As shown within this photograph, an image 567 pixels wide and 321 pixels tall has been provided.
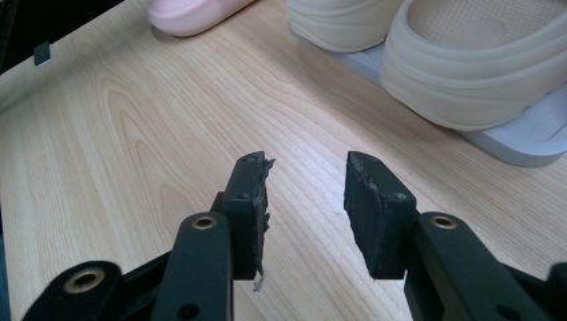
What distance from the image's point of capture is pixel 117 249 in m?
0.201

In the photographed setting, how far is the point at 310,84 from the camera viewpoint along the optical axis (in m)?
0.239

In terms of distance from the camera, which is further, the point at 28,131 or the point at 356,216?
the point at 28,131

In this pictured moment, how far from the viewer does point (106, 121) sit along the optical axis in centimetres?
27.5

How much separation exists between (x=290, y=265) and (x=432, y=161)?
10.9cm

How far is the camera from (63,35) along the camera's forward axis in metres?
0.406

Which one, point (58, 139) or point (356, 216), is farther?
point (58, 139)

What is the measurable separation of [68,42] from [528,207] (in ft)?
1.646

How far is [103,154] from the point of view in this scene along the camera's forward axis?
253 mm

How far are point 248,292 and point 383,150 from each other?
122mm

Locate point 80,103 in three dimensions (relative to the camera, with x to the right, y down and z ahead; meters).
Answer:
(-0.210, -0.059, 0.299)

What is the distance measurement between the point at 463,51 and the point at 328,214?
11.1cm

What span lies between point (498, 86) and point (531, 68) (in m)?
0.015

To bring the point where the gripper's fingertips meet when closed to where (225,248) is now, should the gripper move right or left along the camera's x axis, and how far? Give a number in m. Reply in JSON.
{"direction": "left", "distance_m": 0.021}

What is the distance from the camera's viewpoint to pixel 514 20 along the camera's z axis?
170 mm

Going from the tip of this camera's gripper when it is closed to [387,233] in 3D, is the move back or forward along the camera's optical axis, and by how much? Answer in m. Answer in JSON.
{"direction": "back", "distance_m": 0.036}

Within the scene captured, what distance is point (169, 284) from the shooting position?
2.07 inches

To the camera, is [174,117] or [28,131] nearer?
[174,117]

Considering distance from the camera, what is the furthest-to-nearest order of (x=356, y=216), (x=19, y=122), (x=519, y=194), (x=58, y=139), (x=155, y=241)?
(x=19, y=122) → (x=58, y=139) → (x=155, y=241) → (x=519, y=194) → (x=356, y=216)

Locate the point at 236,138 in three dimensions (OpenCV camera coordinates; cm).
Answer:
(-3.7, -1.7, 22.8)

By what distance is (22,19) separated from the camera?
385 mm

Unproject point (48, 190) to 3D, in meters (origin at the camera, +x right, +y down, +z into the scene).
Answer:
(-0.199, 0.026, 0.246)

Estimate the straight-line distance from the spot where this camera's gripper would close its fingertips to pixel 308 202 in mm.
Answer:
77

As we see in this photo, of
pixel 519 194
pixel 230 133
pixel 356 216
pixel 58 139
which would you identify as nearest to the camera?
pixel 356 216

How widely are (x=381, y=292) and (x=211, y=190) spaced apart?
4.96 inches

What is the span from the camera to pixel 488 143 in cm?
17.2

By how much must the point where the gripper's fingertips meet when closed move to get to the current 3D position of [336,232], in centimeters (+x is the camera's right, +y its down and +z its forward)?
(2.3, 3.6, 6.0)
